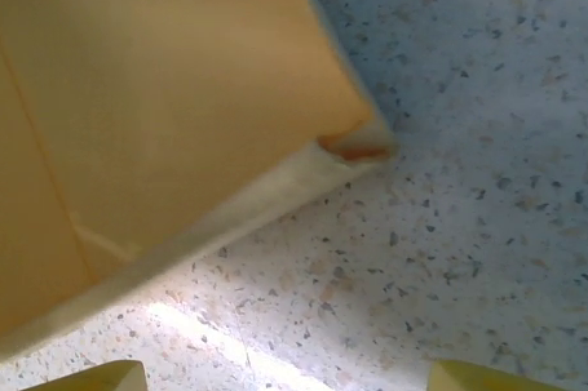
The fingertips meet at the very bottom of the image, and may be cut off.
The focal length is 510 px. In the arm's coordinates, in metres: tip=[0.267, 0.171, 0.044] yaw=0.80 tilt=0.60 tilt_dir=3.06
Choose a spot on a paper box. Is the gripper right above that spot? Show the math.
Paper box: pixel (122, 50)
Spot straight below the gripper: (341, 335)
Gap right in the image: about -0.066 m
Gap up in the image: about 0.078 m
Image right, in the arm's axes = (cos(yaw), sin(yaw)) = (cos(0.80), sin(0.80)) = (0.697, 0.717)
Image up, in the arm's axes = (-sin(yaw), cos(yaw)) = (-0.717, 0.697)
Move = gap right * image right + gap up * image up = -0.066 * (0.697, 0.717) + 0.078 * (-0.717, 0.697) = (-0.102, 0.007) m
Target = tip + move = (0.267, 0.171) + (-0.102, 0.007) = (0.165, 0.178) m
Distance to move = sqrt((-0.102)^2 + 0.007^2) = 0.102 m
Lined up (within 0.02 m)? 0.102 >= 0.02, so no
